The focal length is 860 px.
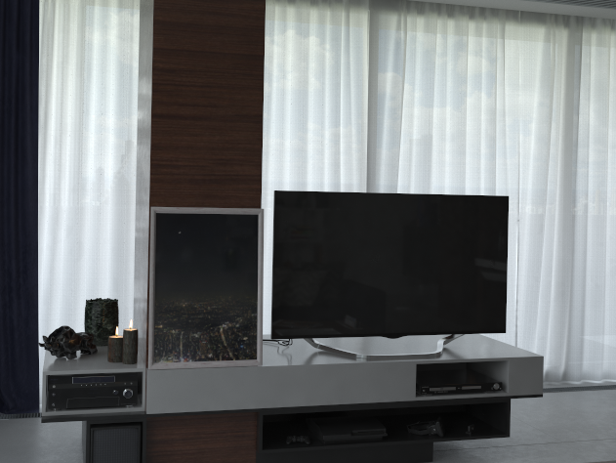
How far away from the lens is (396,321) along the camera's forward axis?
14.0ft

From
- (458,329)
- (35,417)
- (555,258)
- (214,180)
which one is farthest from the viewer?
(555,258)

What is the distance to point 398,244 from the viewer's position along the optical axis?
424cm

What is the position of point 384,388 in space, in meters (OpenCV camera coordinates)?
(0.35, 0.73, 4.03)

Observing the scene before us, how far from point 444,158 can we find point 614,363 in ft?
6.40

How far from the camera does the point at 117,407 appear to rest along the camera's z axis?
149 inches

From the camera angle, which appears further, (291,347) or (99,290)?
(99,290)

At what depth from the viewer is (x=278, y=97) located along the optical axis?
5443mm

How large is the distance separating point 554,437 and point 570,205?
74.5 inches

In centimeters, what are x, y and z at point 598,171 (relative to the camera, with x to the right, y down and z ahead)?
(206, -42, 604)

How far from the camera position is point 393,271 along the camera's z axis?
4.24 metres

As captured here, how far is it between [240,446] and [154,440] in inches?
15.1

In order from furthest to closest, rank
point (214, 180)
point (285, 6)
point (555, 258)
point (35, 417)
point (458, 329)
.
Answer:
point (555, 258)
point (285, 6)
point (35, 417)
point (458, 329)
point (214, 180)

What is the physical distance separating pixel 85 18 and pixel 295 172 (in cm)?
157

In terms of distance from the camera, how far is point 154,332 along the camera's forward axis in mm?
3762

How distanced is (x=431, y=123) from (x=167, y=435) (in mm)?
2809

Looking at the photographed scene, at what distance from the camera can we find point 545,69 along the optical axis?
19.3 feet

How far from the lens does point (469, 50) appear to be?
5.78 meters

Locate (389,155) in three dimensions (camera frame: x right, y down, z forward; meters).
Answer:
(0.53, -0.50, 5.62)

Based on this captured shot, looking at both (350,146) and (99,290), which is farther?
(350,146)

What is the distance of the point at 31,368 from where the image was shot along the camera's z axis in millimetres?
5040

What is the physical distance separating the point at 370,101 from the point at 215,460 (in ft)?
8.67

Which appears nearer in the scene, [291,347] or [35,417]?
[291,347]
